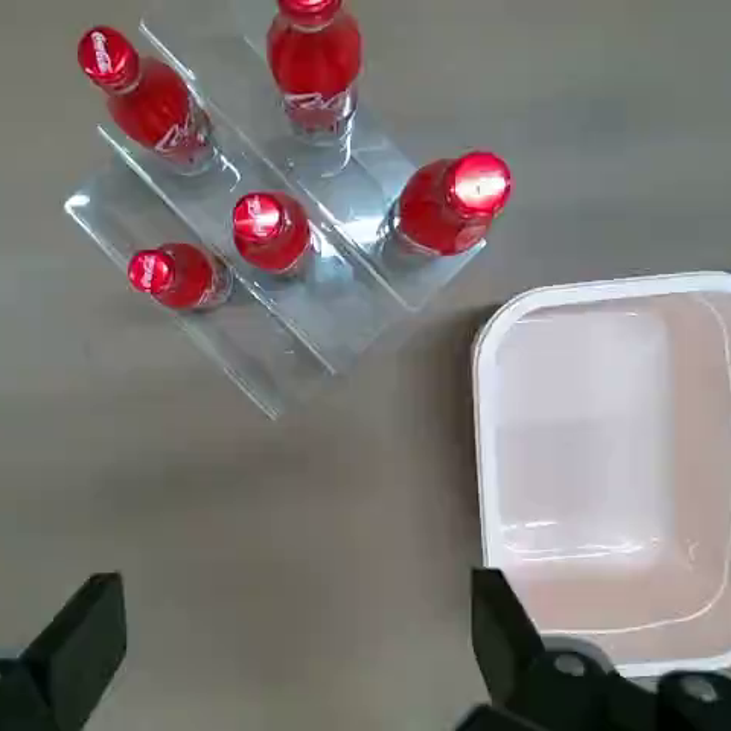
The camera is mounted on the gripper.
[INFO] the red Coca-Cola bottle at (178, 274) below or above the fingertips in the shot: above
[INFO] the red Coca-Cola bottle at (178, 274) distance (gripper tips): 280 mm
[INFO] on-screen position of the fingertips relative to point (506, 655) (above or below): above
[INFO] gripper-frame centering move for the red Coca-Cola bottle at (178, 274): left: 96 mm, up: 89 mm
